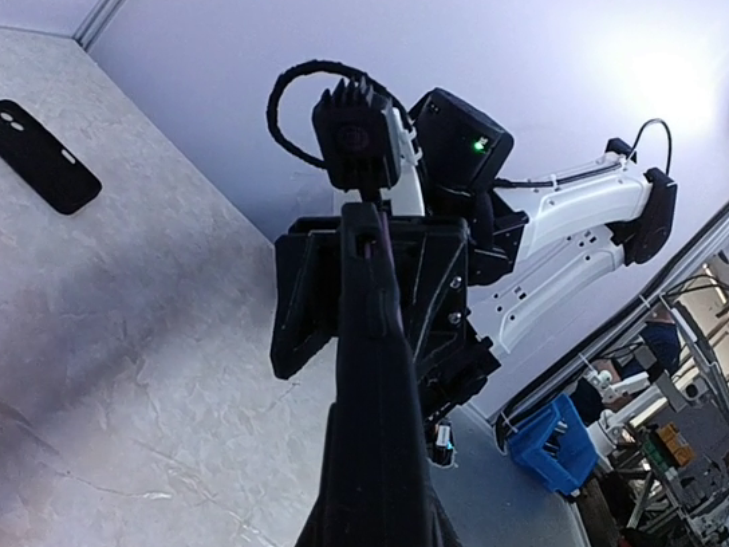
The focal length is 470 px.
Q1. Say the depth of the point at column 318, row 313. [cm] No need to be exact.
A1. 22 cm

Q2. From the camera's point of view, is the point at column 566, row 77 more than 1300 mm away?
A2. no

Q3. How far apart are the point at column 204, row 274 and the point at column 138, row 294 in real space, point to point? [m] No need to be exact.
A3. 0.11 m

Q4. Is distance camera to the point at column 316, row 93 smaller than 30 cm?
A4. no

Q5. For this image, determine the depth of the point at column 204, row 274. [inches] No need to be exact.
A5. 19 in

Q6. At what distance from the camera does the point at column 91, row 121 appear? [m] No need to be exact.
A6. 0.50 m

